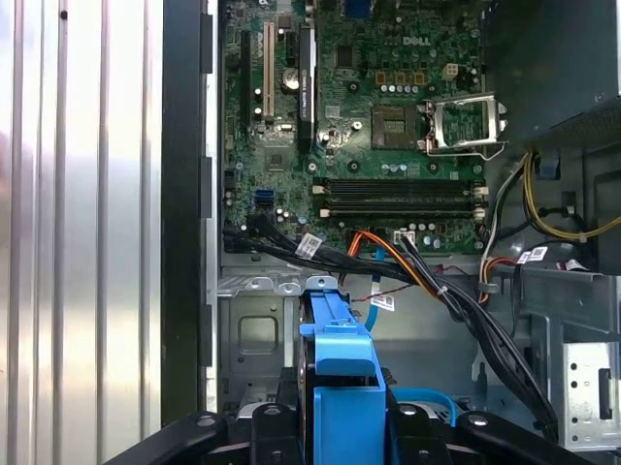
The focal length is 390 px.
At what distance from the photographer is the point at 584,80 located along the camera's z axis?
250 mm

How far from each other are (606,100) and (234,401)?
366 mm

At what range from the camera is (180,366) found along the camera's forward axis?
0.623ft

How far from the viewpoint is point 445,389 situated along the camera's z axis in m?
0.375

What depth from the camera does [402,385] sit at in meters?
0.373

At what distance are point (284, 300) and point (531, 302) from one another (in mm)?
202

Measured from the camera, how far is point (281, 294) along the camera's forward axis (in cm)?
21.0

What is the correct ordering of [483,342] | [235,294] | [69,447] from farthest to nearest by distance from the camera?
[69,447]
[483,342]
[235,294]

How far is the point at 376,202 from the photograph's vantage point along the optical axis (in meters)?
0.348

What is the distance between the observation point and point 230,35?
0.354 m

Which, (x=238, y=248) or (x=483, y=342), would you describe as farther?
(x=238, y=248)

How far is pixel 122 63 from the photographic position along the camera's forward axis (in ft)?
1.204

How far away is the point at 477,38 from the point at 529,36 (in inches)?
2.74

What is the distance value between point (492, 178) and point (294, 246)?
0.218m

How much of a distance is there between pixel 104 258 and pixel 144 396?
0.135 metres

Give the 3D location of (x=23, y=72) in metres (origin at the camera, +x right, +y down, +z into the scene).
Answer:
(-0.271, -0.158, 0.362)

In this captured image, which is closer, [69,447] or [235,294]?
[235,294]

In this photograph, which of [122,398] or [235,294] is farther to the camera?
[122,398]

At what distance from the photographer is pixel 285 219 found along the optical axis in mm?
349

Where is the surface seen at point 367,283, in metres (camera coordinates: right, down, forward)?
(0.052, 0.041, 0.346)

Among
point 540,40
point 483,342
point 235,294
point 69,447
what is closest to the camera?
point 235,294

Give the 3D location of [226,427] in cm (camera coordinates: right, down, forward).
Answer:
(-2.4, 5.5, 11.0)

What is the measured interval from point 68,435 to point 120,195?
0.749ft
